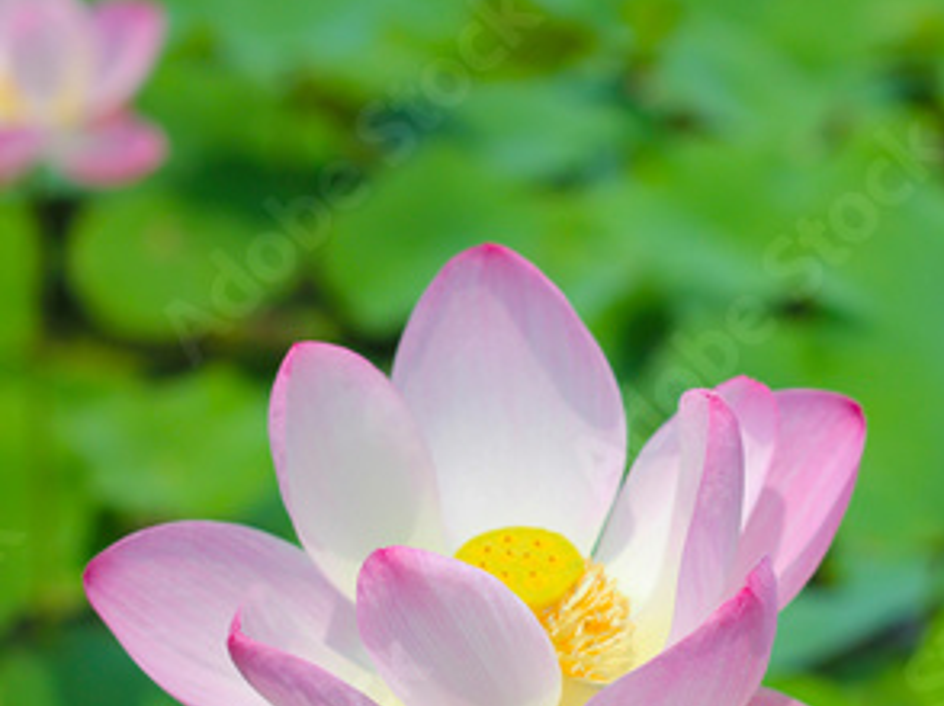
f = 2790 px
The photo places the flower center near [560, 598] at a depth of 74 cm.
Measured from the camera, the yellow seed pod is 73 cm away.
The spot at pixel [582, 412] lies at roughly 76 cm from the camera.
